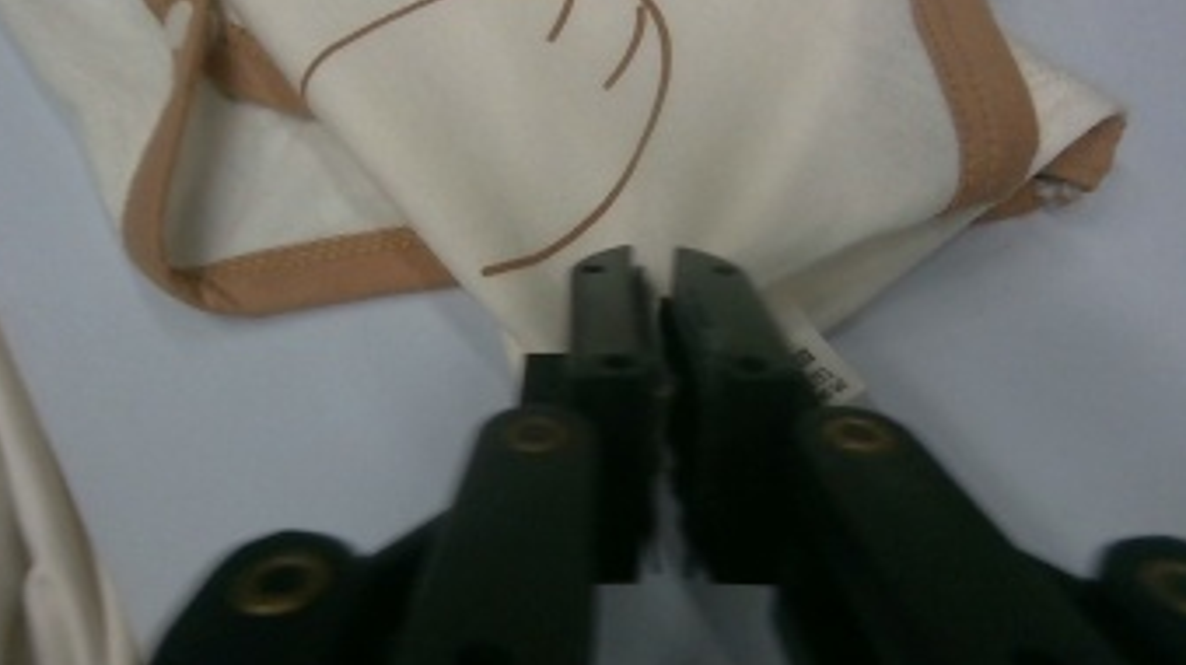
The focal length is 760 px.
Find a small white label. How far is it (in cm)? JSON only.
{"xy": [841, 383], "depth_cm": 8.9}
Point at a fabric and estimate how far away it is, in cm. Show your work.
Position in the image: (652, 54)
Opposite edges: (71, 103), (1110, 103)
Apparent size = 1110 - 71 = 1039 px
Real size: about 17.3 cm
Depth = focal length * real size / apparent size = 760 * 17.3 / 1039 = 12.7 cm
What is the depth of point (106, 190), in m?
0.128
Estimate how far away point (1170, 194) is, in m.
0.119
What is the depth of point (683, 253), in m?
0.098
